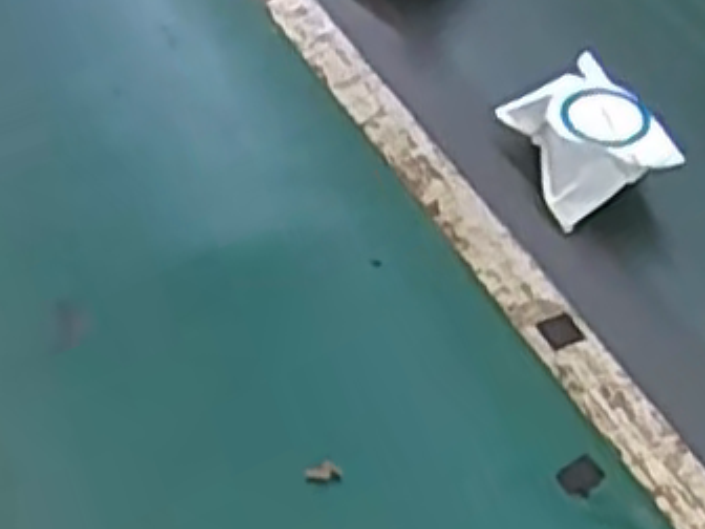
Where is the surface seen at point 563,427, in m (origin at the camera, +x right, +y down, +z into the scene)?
(0.111, 0.086, 0.709)

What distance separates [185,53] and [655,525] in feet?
1.551

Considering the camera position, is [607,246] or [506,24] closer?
[607,246]

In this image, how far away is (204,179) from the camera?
2.854ft

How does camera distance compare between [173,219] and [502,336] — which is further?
[173,219]

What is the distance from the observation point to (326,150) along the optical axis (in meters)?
0.871

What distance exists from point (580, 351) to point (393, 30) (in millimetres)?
332

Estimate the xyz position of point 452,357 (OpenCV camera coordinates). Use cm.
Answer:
(5.5, 5.1, 73.3)

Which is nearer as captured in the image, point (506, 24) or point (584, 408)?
point (584, 408)

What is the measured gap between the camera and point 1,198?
0.836m

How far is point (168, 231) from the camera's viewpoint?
83.5cm

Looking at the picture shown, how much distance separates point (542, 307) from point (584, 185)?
9.5 cm

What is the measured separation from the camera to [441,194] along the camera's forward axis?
2.719ft

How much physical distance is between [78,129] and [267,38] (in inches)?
5.80

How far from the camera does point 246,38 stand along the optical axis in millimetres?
939

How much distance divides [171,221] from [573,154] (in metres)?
0.254

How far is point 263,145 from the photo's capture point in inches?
34.83

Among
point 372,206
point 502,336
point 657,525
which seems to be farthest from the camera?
point 372,206

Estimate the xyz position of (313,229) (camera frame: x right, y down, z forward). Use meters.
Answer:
(-0.024, -0.021, 0.825)

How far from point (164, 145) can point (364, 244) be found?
0.558ft

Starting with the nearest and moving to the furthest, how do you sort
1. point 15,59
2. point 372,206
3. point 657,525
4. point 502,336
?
1. point 657,525
2. point 502,336
3. point 372,206
4. point 15,59

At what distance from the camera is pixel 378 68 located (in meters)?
0.921

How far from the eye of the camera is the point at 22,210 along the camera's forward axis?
2.721 feet
